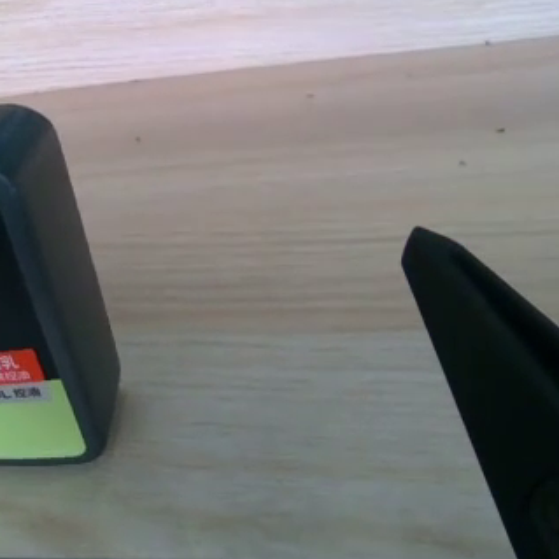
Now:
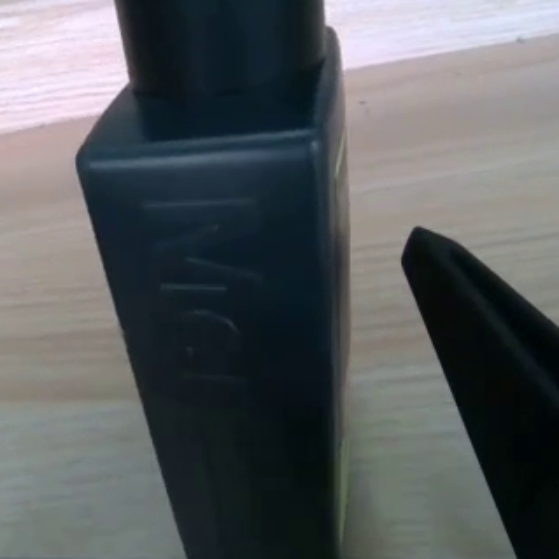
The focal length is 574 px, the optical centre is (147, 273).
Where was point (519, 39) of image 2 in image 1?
[487, 42]
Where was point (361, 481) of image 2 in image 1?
[124, 411]
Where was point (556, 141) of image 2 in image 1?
[445, 153]
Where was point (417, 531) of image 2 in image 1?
[139, 448]
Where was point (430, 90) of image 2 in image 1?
[374, 89]
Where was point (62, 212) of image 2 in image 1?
hidden
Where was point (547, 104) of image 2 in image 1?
[463, 115]
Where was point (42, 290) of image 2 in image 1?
out of view
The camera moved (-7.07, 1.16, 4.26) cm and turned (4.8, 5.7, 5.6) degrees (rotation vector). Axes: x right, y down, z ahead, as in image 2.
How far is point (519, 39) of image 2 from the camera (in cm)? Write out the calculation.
In image 1: (487, 42)
Lens distortion: small
Without the rotation = (487, 42) rotated by (-4.8, -5.7, -5.6) degrees = (386, 79)
Shift in x = 386 - 519 = -133 px
Pixels from centre = 386 - 147 = 239 px
Depth = (focal length * move right - pixels from centre * move ahead) / shift = (574 * (-7.07) - 239 * 4.26) / (-133) = (-4058.18 - 1018.14) / (-133) = -5076.32 / (-133) = 38.2 cm
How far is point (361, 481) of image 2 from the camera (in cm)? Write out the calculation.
In image 1: (124, 411)
Lens distortion: small
Without the rotation = (124, 411) rotated by (-4.8, -5.7, -5.6) degrees = (82, 469)
Shift in x = 82 - 361 = -279 px
Pixels from centre = 82 - 147 = -65 px
Depth = (focal length * move right - pixels from centre * move ahead) / shift = (574 * (-7.07) - (-65) * 4.26) / (-279) = (-4058.18 - (-276.9)) / (-279) = -3781.28 / (-279) = 13.6 cm
